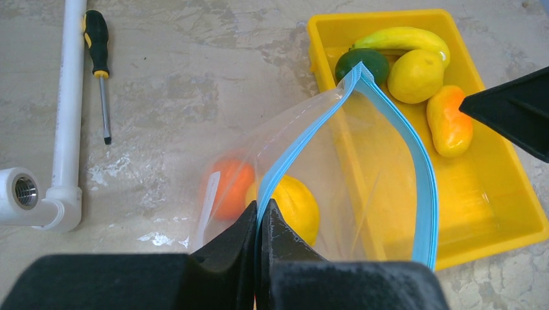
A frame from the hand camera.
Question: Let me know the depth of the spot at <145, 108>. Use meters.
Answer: 0.388 m

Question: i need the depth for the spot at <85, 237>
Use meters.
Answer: 0.328 m

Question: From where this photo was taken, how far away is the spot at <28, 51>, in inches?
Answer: 15.2 in

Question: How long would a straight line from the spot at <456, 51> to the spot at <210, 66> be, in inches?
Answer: 15.2 in

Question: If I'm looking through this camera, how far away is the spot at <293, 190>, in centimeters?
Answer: 27.7 cm

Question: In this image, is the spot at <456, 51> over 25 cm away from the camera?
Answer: Yes

